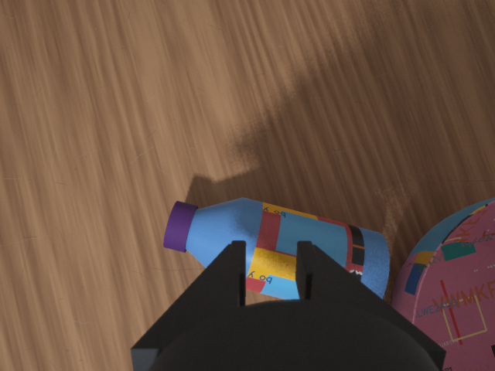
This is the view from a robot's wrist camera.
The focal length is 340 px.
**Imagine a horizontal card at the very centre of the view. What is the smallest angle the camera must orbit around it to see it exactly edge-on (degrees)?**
82

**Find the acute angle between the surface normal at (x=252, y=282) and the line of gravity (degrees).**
48

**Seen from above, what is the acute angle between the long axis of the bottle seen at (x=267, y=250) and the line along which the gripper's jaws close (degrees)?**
14

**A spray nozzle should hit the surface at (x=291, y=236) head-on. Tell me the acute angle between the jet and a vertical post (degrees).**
23

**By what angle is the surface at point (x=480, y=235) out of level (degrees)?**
47

